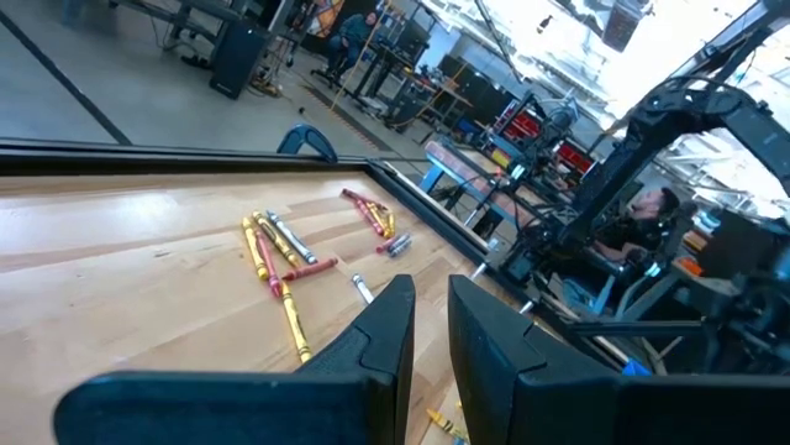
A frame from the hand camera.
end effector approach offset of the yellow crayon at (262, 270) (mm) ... 244
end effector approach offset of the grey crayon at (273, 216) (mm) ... 341
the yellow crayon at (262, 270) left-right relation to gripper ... left
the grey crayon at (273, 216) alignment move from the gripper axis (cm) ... 16 to the left, then 9 down
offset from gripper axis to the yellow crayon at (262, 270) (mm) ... 139 to the left, then 113 down
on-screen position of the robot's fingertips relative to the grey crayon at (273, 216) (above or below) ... below
